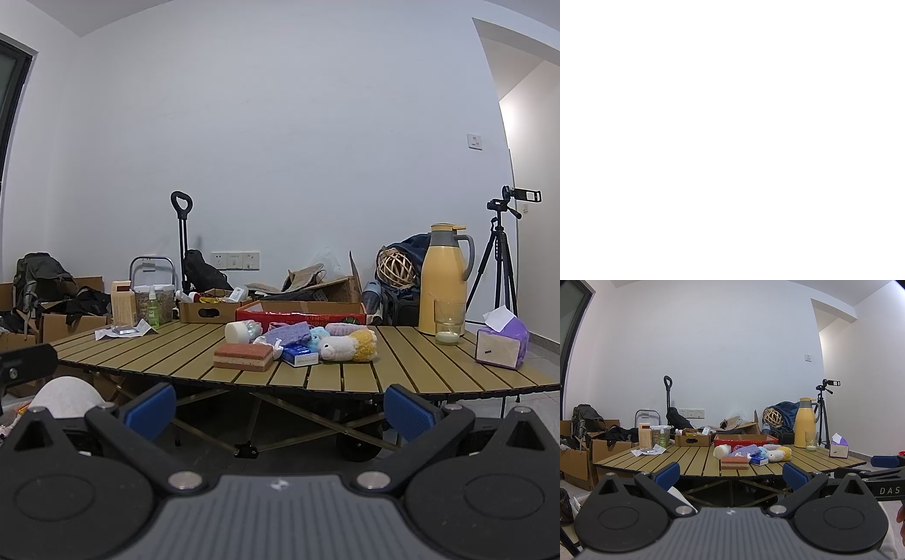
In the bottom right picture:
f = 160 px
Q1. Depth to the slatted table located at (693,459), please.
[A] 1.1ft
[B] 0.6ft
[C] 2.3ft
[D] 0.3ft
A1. C

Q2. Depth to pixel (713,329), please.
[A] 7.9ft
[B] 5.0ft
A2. B

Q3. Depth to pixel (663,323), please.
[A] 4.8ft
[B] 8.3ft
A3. A

